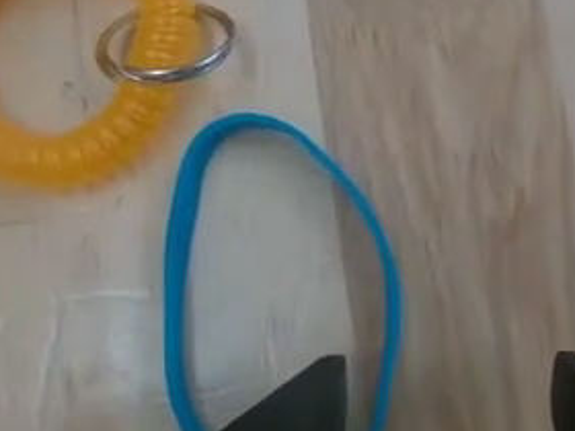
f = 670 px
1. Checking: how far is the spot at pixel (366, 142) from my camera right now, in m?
Around 0.125 metres.
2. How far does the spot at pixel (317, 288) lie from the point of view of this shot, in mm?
Maybe 121 millimetres.
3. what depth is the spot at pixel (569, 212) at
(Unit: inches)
About 4.7 inches.
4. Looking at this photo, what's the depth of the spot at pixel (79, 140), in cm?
Close to 12.7 centimetres.
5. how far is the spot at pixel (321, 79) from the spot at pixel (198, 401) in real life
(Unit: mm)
Around 63 millimetres, point to point.
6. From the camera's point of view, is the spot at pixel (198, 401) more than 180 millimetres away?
No.
